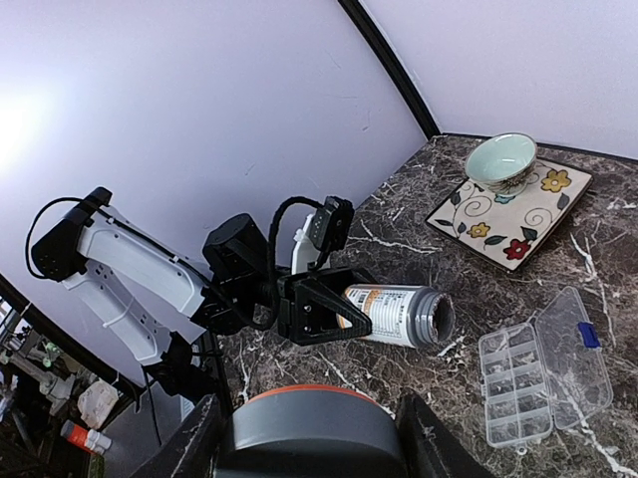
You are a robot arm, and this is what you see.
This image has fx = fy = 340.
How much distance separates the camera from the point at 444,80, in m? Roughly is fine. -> about 0.64 m
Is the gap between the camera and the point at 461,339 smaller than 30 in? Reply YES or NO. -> YES
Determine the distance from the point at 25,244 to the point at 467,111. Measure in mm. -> about 1000 mm
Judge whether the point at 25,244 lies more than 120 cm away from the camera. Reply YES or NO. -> NO
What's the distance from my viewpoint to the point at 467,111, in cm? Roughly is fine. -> about 65 cm
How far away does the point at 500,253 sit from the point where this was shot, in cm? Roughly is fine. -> about 40 cm
